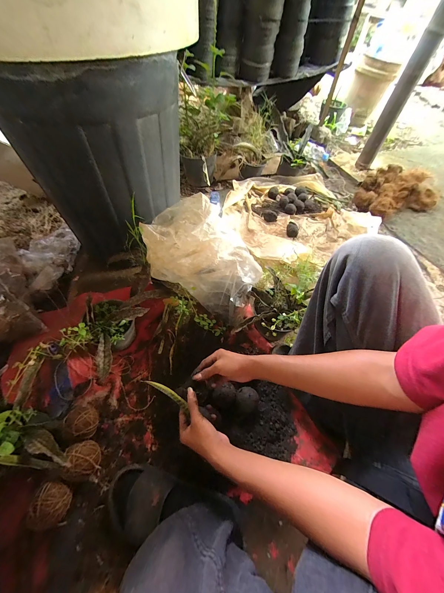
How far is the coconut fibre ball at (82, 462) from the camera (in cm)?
46.7
